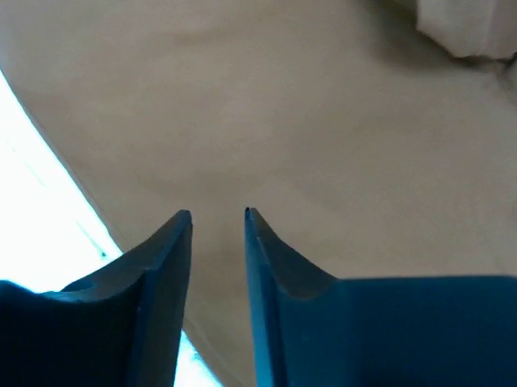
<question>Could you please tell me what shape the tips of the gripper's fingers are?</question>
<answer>The tips of the fingers narrow to points.</answer>
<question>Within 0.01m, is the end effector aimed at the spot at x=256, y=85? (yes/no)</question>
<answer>no</answer>
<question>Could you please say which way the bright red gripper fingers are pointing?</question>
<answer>They point up, but they're dark blue, not red.</answer>
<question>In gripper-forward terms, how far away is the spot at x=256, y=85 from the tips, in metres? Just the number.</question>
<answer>0.115</answer>
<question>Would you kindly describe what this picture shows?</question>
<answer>Two dark blue gripper fingers are over a plain brown surface, with a pale object partly in view at the top right and a very bright white area at the left.</answer>
